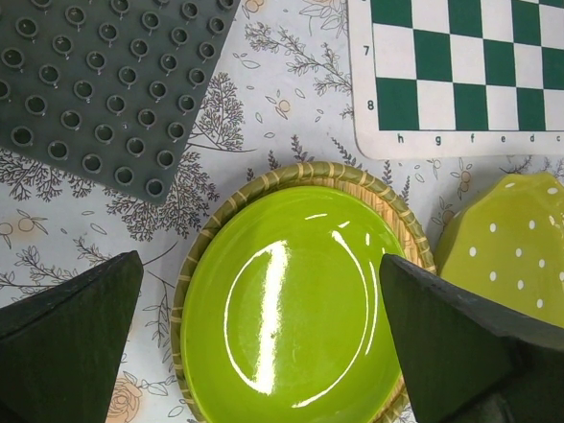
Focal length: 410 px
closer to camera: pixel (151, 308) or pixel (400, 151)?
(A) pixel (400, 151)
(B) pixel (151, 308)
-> (B) pixel (151, 308)
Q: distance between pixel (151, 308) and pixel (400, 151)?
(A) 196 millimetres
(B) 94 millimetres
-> (A) 196 millimetres
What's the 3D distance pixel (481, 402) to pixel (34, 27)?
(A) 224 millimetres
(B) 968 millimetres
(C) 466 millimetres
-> (A) 224 millimetres
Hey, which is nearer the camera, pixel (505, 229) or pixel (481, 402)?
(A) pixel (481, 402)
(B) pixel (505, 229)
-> (A) pixel (481, 402)
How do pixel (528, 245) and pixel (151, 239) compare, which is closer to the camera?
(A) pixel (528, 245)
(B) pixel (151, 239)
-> (B) pixel (151, 239)
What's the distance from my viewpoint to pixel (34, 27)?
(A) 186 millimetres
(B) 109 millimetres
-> (A) 186 millimetres
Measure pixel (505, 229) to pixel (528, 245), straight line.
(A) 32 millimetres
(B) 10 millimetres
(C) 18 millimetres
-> (A) 32 millimetres
